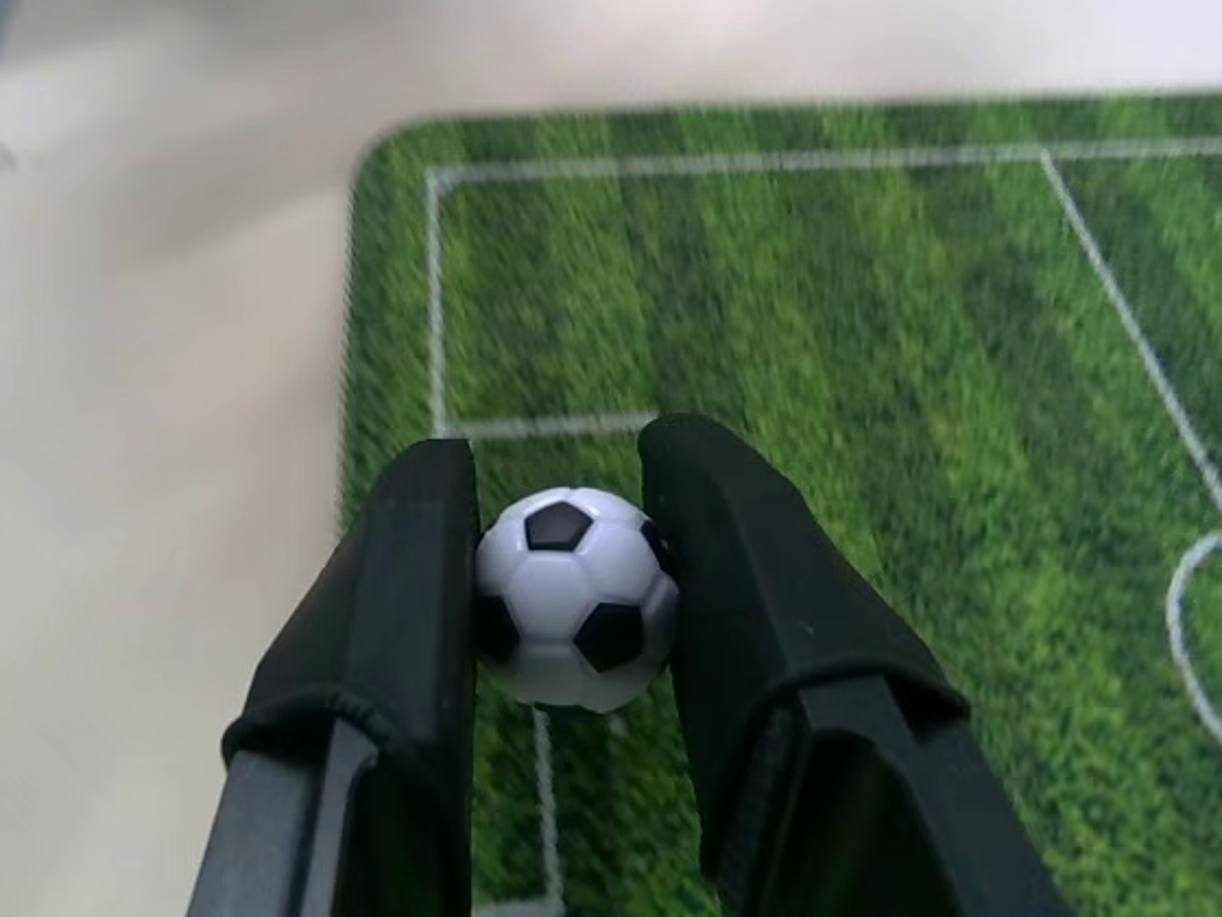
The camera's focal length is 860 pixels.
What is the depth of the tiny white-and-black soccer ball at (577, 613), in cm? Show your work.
Real size ≈ 2.1 cm
Edges: (577, 487), (577, 706)
Apparent size = 706 - 487 = 219 px
Distance from the camera = focal length * real size / apparent size = 860 * 2.1 / 219 = 8.2 cm
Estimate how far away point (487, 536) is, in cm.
8.5
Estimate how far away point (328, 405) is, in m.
0.132
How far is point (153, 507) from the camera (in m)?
0.122
